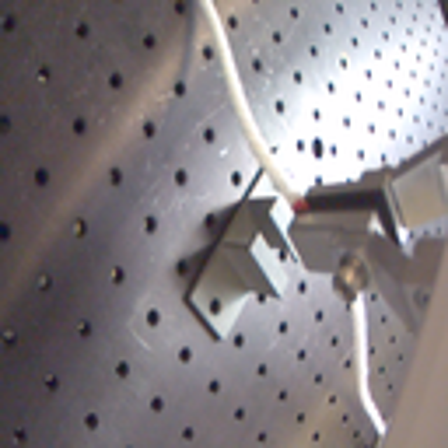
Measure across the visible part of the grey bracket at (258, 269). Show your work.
Actual size ≈ 3.9 cm
Opposite edges: (217, 244), (286, 286)
Size in pixels = √((286 - 217)² + (286 - 244)²) = 81 px
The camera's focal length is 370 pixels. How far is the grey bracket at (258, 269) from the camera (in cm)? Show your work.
Distance = focal length · actual size / size in pixels = 370 · 3.9 / 81 = 17.8 cm
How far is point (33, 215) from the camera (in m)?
0.144
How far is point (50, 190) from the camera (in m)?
0.148
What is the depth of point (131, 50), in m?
0.168
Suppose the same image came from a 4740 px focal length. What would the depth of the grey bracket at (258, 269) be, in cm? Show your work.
Distance = focal length · actual size / size in pixels = 4740 · 3.9 / 81 = 228.2 cm
